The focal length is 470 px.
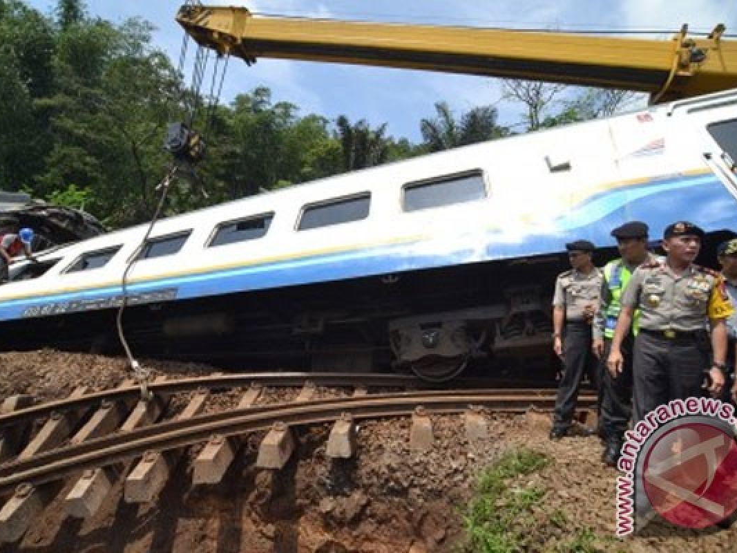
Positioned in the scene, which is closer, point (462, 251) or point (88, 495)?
point (88, 495)

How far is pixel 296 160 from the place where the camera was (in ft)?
110

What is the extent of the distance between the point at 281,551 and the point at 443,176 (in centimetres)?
395

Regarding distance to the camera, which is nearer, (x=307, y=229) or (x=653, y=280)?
(x=653, y=280)

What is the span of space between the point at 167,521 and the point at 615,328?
3.91 m

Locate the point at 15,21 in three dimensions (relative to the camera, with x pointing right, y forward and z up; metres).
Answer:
(-20.31, 26.74, 14.68)

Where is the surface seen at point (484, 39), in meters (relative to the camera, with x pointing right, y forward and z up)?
(1.52, 6.18, 3.10)

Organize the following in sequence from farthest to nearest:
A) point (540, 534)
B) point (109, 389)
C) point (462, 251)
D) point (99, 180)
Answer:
point (99, 180) → point (109, 389) → point (462, 251) → point (540, 534)

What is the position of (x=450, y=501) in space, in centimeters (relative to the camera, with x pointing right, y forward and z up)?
(58, 337, -161)

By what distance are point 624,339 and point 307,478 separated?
269 cm

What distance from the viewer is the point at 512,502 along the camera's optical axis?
2847 millimetres

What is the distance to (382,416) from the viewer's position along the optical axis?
411 cm

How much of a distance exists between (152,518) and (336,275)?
274 centimetres

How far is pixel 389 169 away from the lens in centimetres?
569

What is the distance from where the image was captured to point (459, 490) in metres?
3.36

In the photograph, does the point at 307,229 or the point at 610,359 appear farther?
the point at 307,229

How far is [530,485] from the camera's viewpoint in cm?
292

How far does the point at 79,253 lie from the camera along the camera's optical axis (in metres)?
7.58

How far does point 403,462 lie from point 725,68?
19.1ft

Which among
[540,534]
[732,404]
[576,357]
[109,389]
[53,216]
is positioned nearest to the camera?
[540,534]

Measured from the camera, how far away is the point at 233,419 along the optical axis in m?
4.10

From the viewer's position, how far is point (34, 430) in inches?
198

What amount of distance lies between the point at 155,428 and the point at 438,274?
3132 mm
